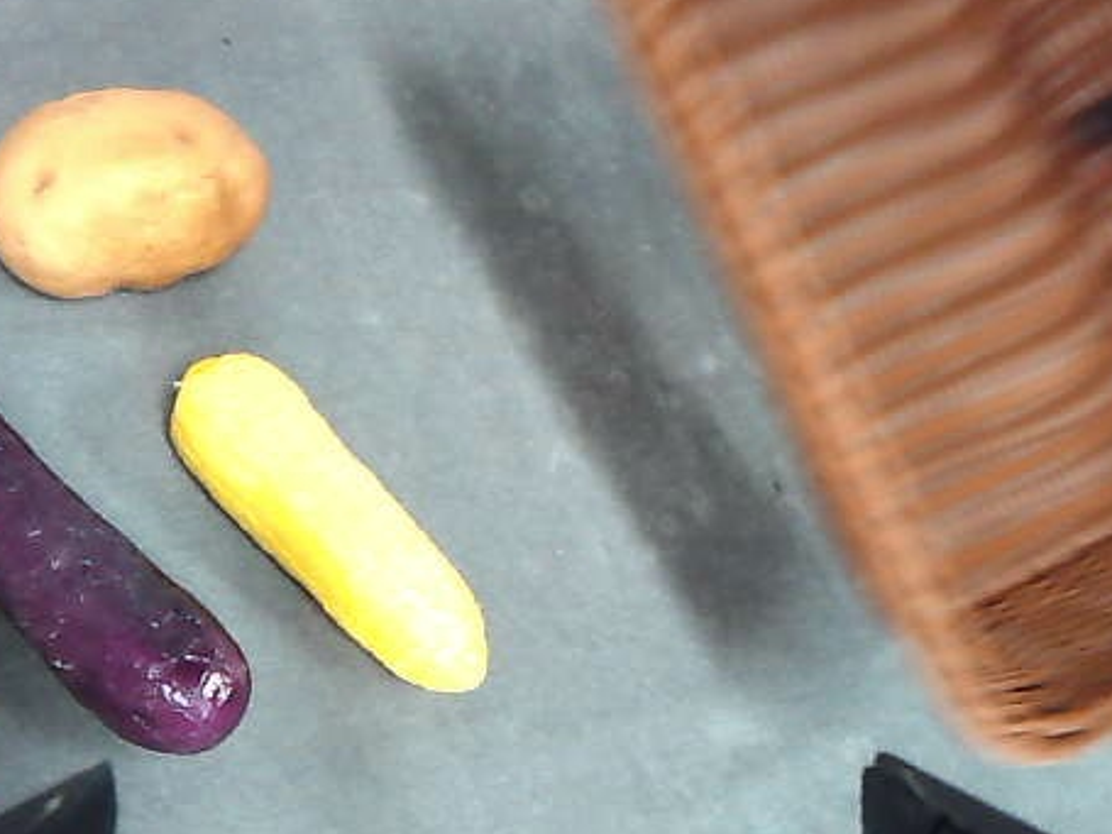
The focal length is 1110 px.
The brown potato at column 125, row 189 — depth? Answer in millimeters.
350 mm
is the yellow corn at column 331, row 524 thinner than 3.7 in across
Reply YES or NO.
YES
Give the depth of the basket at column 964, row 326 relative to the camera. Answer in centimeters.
38.5 cm
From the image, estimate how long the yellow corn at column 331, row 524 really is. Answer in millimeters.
136 mm
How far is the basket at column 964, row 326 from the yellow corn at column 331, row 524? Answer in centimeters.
22.8 cm
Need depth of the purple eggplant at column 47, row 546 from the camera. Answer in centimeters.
30.6 cm
